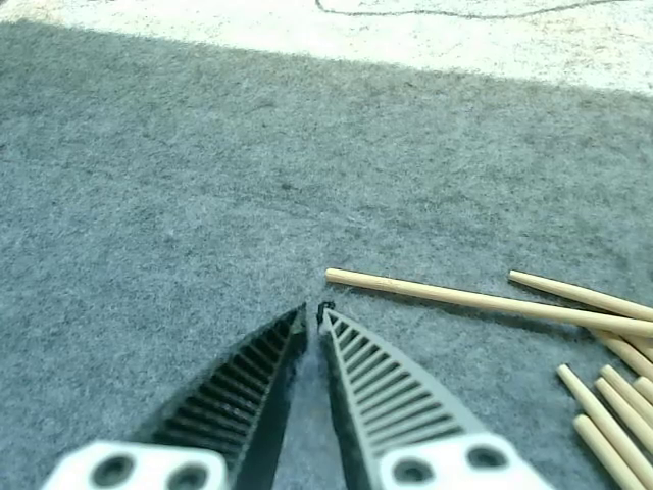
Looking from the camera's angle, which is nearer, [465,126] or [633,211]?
[633,211]

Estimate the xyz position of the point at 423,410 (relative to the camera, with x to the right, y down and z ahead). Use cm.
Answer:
(1.9, 3.3, 9.1)

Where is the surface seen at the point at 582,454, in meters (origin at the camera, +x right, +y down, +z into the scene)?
(0.084, 0.069, 0.152)

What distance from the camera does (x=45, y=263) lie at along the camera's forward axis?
0.768 ft

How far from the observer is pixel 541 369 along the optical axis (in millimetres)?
167

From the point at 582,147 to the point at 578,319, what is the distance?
0.294ft

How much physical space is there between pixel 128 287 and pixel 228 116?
0.113 meters

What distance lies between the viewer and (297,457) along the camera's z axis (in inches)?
6.56

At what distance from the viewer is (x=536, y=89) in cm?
23.9

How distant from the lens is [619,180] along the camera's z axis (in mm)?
203

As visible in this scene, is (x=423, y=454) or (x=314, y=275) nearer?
(x=423, y=454)

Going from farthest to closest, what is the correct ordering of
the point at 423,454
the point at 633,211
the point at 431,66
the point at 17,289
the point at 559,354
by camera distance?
1. the point at 431,66
2. the point at 17,289
3. the point at 633,211
4. the point at 559,354
5. the point at 423,454

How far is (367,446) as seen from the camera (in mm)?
83

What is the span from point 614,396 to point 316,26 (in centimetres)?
26.2

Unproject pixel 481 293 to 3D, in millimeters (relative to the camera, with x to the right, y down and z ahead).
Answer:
(63, 20, 186)

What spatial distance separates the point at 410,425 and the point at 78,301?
0.613 ft

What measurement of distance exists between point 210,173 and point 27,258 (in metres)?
0.103

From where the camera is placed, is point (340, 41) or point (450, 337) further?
point (340, 41)

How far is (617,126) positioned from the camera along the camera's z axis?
21.8 centimetres

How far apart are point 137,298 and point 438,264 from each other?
137 mm

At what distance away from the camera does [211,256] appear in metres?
0.219

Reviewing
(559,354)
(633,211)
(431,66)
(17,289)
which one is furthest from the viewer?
(431,66)

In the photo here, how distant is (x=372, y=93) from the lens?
0.846 feet
